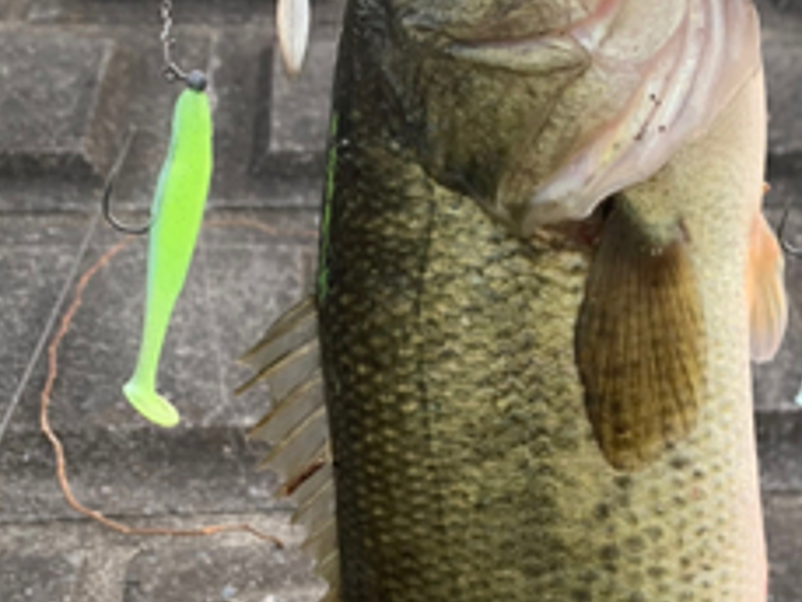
<question>Report the longest visible dimension of the fishing lure at pixel column 173, row 243. In cm, please.</question>
<answer>9.3 cm</answer>
